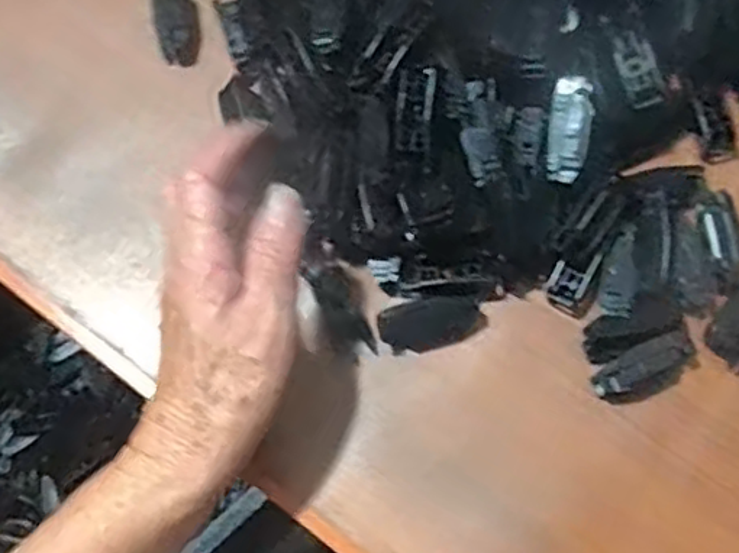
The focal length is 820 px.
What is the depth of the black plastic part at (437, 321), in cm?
39.3
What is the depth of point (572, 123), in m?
0.376
